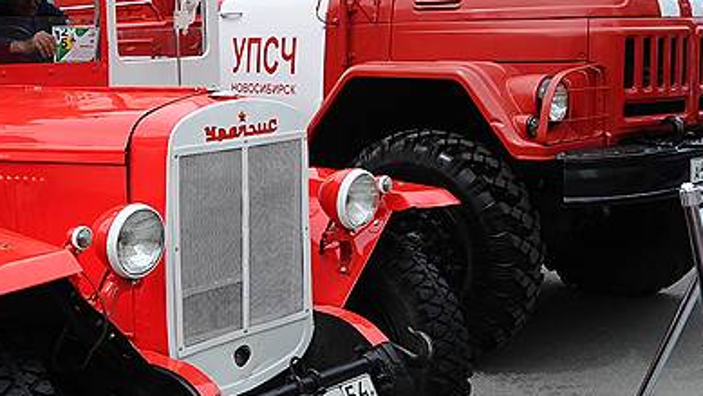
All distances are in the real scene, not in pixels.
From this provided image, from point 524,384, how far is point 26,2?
10.0 feet

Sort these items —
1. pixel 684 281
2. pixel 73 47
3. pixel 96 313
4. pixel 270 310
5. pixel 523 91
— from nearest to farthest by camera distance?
pixel 96 313 → pixel 270 310 → pixel 73 47 → pixel 523 91 → pixel 684 281

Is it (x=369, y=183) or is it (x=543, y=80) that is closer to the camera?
(x=369, y=183)

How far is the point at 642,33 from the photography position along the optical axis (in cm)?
603

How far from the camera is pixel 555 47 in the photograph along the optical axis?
5.88 m

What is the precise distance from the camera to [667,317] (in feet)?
23.3

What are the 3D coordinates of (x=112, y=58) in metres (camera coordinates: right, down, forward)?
(-1.08, -0.63, 5.00)

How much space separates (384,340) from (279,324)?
1.25ft

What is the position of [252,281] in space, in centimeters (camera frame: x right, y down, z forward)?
(-32, 27, 360)

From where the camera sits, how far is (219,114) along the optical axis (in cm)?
347

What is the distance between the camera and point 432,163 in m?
5.81

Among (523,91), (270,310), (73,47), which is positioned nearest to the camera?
(270,310)

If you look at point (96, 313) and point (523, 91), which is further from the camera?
point (523, 91)

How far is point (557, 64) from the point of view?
232 inches

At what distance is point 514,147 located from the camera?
5.61 metres

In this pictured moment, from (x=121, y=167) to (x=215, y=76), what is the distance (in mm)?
2732

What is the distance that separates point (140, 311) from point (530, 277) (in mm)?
2775

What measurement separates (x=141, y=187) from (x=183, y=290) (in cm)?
34

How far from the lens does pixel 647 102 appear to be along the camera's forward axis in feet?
20.1

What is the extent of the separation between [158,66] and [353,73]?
120 centimetres

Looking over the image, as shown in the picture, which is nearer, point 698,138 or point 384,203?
point 384,203

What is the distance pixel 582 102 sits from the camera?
580cm

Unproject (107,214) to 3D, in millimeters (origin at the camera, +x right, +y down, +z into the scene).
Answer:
(-731, 49, 3308)
